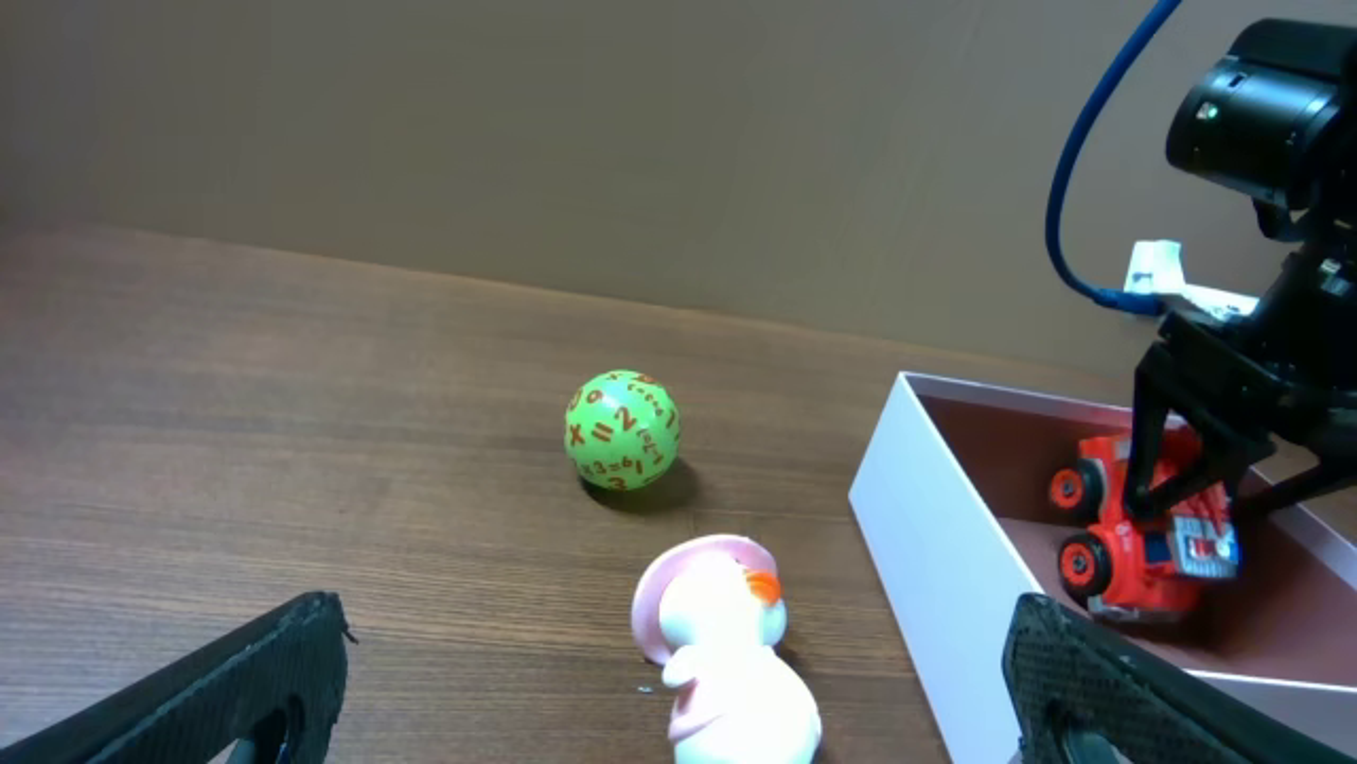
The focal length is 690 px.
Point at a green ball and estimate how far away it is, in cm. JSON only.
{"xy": [624, 425], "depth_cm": 35.2}
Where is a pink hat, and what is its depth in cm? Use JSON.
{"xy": [728, 544], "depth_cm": 29.6}
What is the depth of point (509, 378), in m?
0.463
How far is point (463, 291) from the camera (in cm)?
56.3
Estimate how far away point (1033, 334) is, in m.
0.677
